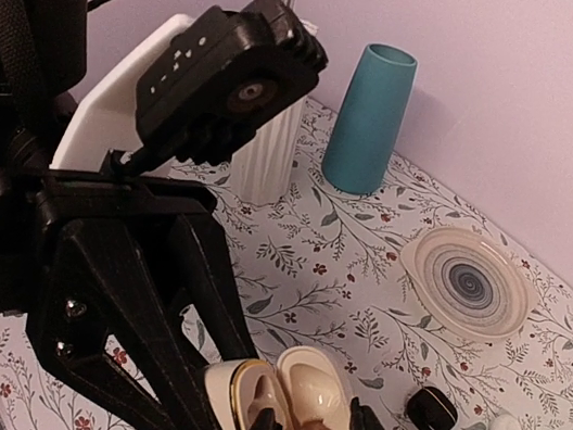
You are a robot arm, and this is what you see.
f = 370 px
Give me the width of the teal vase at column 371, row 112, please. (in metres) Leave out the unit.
0.083
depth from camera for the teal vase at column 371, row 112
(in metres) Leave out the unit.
0.458
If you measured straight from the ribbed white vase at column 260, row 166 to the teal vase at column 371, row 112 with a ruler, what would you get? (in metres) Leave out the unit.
0.159
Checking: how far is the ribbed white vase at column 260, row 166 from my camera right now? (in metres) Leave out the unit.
0.449
